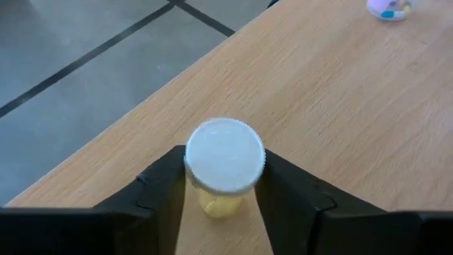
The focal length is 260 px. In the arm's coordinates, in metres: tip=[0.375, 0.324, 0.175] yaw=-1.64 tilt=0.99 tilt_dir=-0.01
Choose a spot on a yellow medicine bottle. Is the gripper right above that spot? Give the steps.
Yellow medicine bottle: at (224, 168)
Going straight down, the gripper lands at: (223, 158)
Offset right in the picture ~ 0.000 m
Offset up in the picture ~ -0.014 m
Picture right, in the arm's axes = (cos(yaw), sin(yaw)) = (cos(-1.64), sin(-1.64)) = (-0.069, -0.998)
Picture up, in the arm's axes = (-sin(yaw), cos(yaw)) = (0.998, -0.069)
Move = offset right * picture right + offset up * picture up = 0.000 * (-0.069, -0.998) + (-0.014) * (0.998, -0.069) = (-0.014, 0.001) m
Target = tip + move = (0.375, 0.324) + (-0.014, 0.001) = (0.361, 0.325) m
Distance to move = sqrt((-0.014)**2 + 0.001**2) = 0.014 m
Lined up (within 0.02 m)? 0.014 < 0.02, so yes
